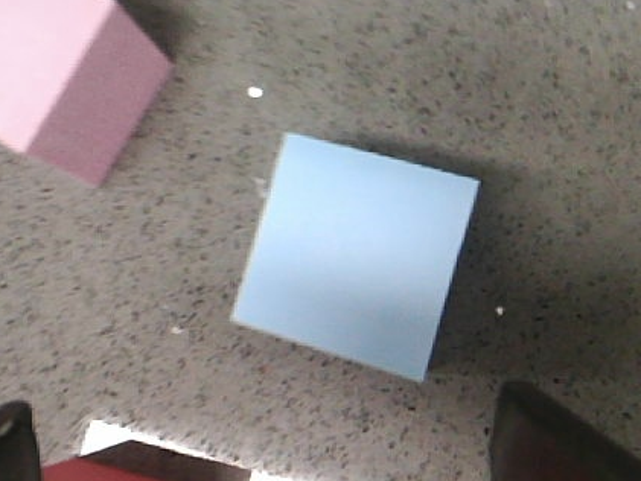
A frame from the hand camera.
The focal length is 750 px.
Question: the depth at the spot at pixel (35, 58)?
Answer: 24 cm

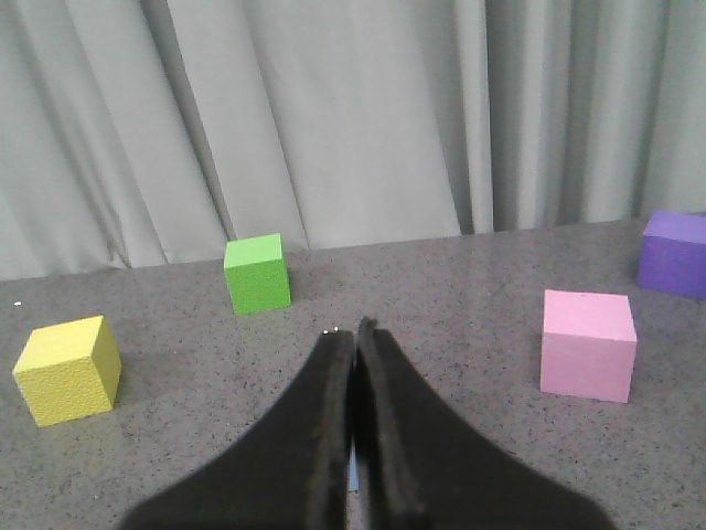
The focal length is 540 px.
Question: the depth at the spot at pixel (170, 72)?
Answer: 61 cm

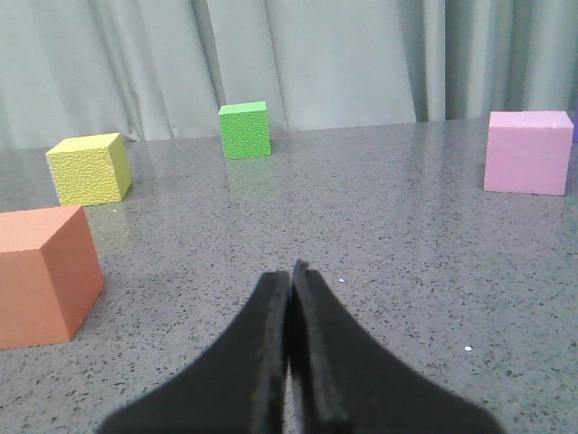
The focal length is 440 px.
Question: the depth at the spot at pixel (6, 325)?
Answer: 25 cm

